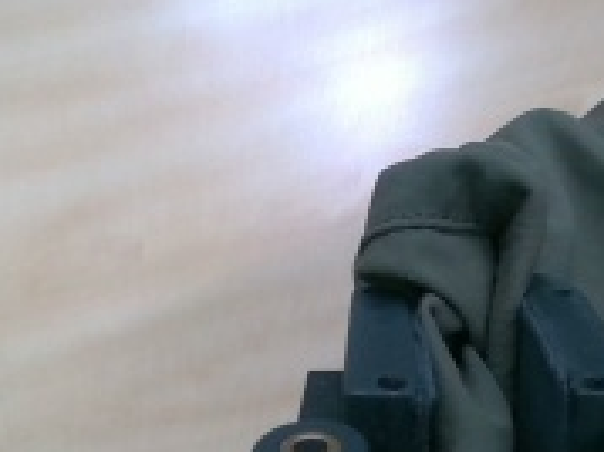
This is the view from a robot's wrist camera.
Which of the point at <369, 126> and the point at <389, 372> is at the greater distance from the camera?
The point at <369, 126>
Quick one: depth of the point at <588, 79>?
29.1 cm
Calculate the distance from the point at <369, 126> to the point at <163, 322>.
10.7 cm
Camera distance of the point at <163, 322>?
20.3 cm
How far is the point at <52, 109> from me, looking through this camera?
26.8 cm
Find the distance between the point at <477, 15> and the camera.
32.2 cm
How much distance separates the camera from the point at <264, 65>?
28.9 cm
